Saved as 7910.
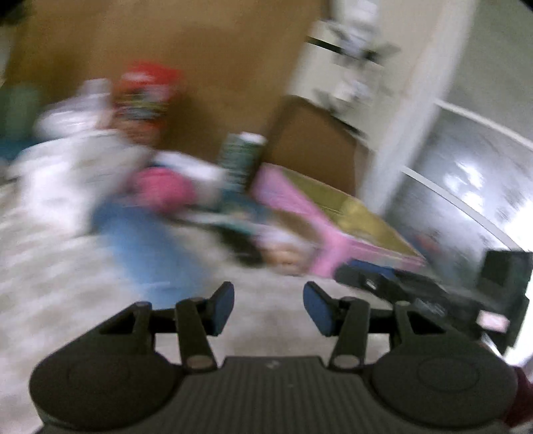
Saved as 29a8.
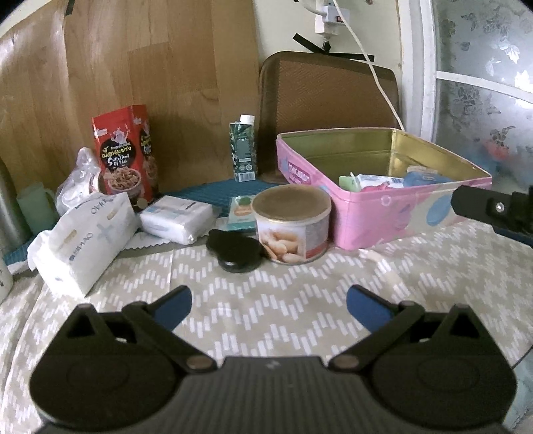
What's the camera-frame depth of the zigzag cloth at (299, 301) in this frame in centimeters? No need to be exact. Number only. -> 21
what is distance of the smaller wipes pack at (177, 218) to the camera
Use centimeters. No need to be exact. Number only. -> 28
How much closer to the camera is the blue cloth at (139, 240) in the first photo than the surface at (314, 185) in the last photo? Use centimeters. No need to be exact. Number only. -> 11
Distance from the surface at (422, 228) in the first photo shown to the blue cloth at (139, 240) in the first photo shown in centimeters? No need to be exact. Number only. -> 70
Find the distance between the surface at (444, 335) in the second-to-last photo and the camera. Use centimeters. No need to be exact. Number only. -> 6
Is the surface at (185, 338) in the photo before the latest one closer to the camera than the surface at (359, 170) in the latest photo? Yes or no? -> yes
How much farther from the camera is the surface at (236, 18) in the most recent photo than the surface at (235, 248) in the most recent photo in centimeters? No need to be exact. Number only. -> 10
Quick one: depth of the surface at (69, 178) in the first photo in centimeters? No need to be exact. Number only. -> 16
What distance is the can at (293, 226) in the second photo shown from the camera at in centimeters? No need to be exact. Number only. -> 23
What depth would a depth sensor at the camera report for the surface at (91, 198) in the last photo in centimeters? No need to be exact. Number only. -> 26
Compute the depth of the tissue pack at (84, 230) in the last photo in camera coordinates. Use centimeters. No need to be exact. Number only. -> 23
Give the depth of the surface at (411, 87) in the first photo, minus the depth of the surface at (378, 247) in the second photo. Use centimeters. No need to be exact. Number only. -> 36
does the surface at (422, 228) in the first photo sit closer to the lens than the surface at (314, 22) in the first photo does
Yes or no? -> no
